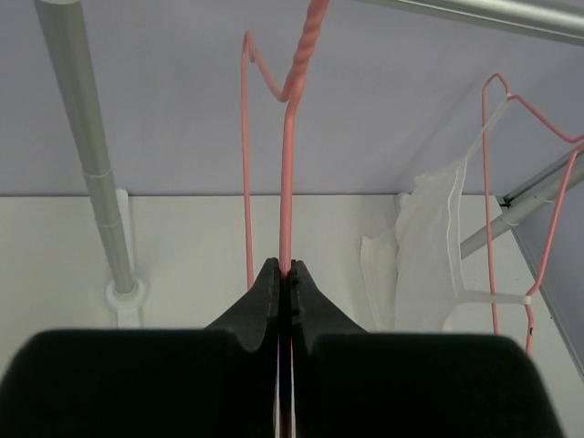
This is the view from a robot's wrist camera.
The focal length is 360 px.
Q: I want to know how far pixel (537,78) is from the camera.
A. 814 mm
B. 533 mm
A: B.
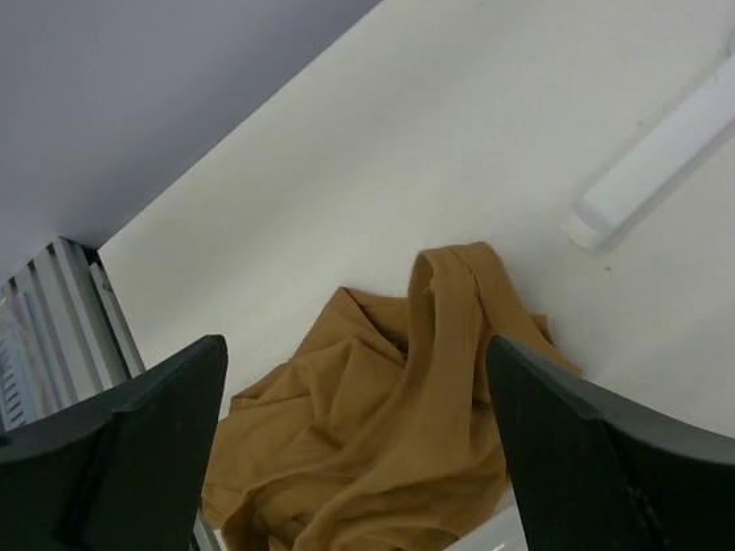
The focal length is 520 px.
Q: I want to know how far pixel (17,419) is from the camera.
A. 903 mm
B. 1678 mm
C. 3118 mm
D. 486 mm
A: D.
